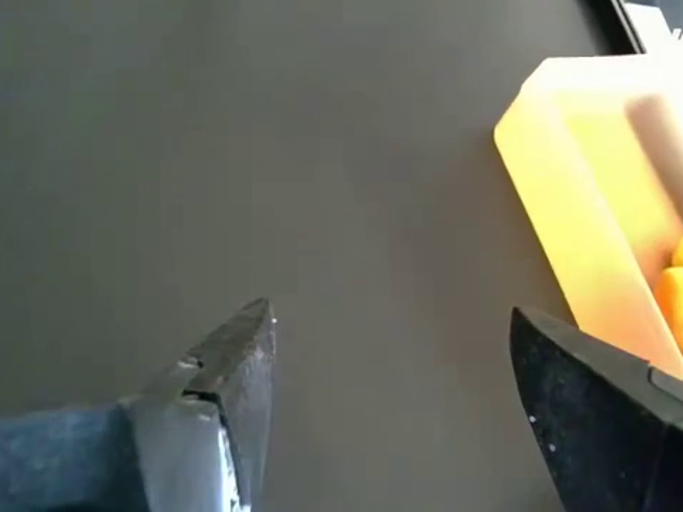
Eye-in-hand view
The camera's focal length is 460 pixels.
Quick check: how far is pixel [416, 37] from pixel [171, 107]? (Unit: cm)
21.2 centimetres
Camera-to-pixel [198, 309] range? (Unit: cm)
25.3 centimetres
Could you estimate how far pixel [78, 336] is from the camera? (Unit: cm)
23.1 centimetres
